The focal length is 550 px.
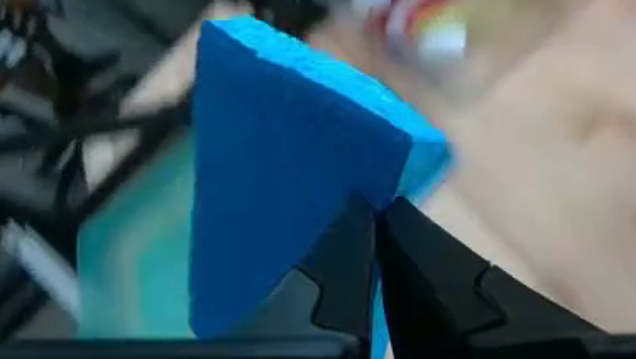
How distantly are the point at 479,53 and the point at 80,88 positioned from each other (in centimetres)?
189.6

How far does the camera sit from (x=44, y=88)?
1.848 m

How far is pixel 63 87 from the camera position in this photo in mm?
1927

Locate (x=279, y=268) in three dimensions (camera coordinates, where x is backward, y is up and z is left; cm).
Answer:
(-13.4, -2.1, 0.9)

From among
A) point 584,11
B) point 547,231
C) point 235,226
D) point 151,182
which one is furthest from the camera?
point 151,182

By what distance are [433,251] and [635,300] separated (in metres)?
0.298

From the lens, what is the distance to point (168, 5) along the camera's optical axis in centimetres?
238.7

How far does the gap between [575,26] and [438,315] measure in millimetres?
398

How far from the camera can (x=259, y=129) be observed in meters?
0.124

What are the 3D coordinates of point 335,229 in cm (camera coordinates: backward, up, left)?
(-8.9, -0.8, -0.3)

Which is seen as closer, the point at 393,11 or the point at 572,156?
the point at 572,156

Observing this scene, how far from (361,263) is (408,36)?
0.410 meters

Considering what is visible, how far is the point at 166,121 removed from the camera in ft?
1.887

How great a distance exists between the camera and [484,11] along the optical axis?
448 mm

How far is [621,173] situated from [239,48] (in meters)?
0.311

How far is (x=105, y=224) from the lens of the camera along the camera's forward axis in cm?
59.0

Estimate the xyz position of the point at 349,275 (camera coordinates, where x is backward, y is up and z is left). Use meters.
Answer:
(-0.074, -0.012, -0.004)

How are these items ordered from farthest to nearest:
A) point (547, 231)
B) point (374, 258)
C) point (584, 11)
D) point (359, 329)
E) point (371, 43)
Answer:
point (371, 43) → point (584, 11) → point (547, 231) → point (374, 258) → point (359, 329)

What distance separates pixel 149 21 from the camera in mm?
1646

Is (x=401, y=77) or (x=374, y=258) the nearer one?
(x=374, y=258)

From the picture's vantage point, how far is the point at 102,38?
1706mm

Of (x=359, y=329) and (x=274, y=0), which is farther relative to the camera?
(x=274, y=0)

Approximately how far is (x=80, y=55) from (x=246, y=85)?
1.938 metres
